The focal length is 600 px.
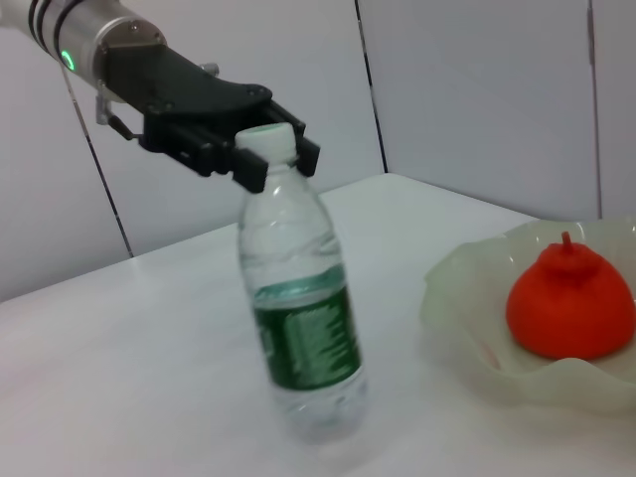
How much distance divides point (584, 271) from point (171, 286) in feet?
1.555

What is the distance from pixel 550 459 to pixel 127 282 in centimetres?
56.7

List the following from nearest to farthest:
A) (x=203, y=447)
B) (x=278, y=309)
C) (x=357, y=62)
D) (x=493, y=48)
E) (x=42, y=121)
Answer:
(x=278, y=309) < (x=203, y=447) < (x=493, y=48) < (x=42, y=121) < (x=357, y=62)

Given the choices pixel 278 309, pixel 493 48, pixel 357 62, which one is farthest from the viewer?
pixel 357 62

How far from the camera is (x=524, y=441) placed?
367mm

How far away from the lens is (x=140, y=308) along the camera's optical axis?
682mm

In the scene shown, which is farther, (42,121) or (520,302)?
(42,121)

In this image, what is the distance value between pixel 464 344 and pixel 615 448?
104 millimetres

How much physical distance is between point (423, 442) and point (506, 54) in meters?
0.433

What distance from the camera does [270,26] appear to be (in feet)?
2.782

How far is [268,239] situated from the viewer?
13.76 inches

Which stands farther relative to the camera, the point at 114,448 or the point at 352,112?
the point at 352,112

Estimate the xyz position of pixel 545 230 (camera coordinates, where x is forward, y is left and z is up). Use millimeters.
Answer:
(510, -185, 8)

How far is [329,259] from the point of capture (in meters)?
0.358

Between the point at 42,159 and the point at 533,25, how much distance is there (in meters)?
0.624

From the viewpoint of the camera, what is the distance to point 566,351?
417mm

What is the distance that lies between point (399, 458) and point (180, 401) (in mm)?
200

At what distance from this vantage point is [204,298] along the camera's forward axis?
0.670m

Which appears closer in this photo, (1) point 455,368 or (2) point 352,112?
(1) point 455,368

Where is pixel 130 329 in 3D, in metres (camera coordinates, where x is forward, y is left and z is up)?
(0.638, 0.205, -0.094)

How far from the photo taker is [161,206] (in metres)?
0.881

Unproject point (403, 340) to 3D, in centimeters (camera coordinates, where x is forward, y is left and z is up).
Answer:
(50.5, -6.6, -8.4)

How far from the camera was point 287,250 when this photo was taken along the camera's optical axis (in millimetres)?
349
